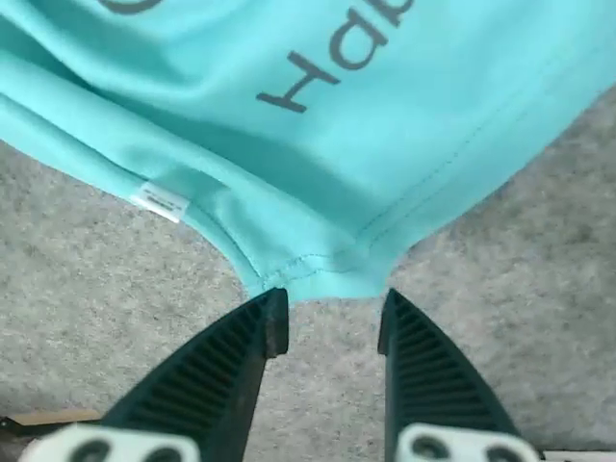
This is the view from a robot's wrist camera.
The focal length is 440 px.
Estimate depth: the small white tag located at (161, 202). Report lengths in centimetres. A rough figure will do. 16
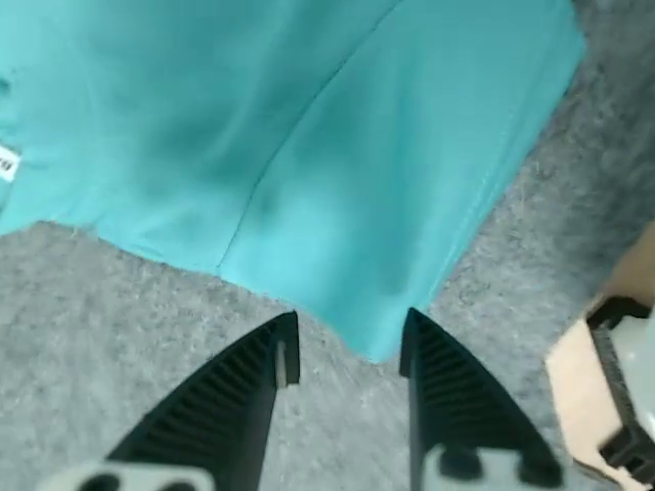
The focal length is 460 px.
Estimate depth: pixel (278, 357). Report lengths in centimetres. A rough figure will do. 12
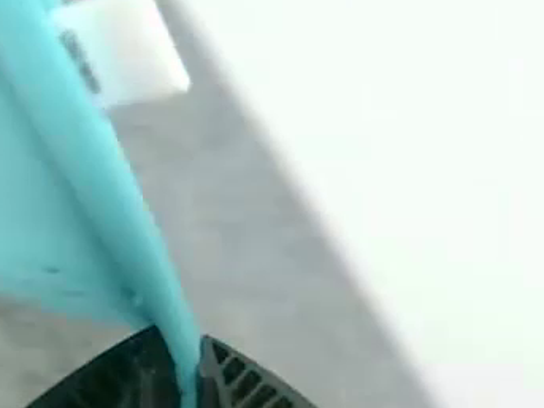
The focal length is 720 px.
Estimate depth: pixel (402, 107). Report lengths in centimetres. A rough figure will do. 51
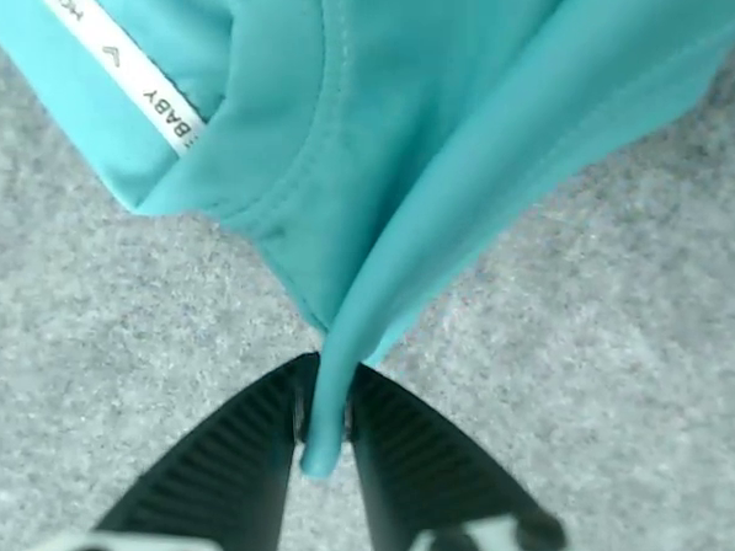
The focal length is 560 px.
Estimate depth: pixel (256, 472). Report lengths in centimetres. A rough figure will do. 9
